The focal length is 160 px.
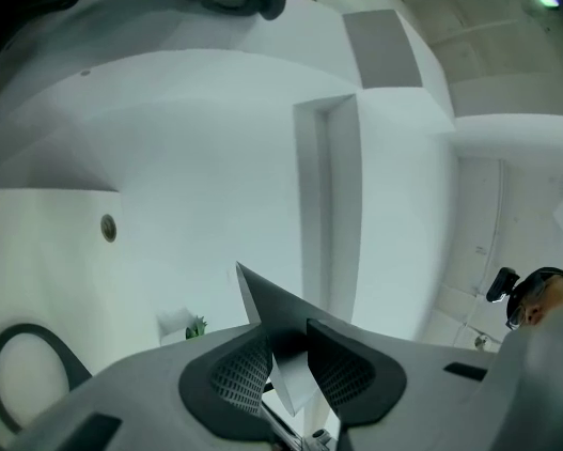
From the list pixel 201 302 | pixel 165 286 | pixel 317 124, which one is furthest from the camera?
pixel 317 124

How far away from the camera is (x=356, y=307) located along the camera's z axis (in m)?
0.567

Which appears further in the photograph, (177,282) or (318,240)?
(318,240)

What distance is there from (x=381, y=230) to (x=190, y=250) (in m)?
0.657

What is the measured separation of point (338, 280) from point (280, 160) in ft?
1.736

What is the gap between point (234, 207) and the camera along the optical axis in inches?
19.46

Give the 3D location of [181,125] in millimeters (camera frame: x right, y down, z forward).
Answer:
(-290, -297, 393)

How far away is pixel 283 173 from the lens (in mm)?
545

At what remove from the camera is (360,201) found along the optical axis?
0.502 metres

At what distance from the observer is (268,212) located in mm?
543

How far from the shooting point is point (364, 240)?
20.54 inches

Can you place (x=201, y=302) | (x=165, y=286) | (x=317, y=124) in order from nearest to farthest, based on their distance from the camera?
1. (x=165, y=286)
2. (x=201, y=302)
3. (x=317, y=124)

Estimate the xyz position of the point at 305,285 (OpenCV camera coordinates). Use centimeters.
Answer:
(10.2, 26.1, 66.1)

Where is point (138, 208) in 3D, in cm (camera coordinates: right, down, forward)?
(-41.0, -5.6, 37.6)

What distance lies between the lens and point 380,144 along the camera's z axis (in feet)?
1.571

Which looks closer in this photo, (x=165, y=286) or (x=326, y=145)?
(x=165, y=286)

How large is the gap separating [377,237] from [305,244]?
0.275 m

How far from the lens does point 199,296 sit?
482 millimetres

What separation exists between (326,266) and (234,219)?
448 millimetres

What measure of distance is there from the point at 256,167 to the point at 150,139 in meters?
0.333

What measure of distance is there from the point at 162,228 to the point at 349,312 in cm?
74.8

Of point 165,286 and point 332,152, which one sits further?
point 332,152

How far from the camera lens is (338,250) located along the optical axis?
2.067 feet
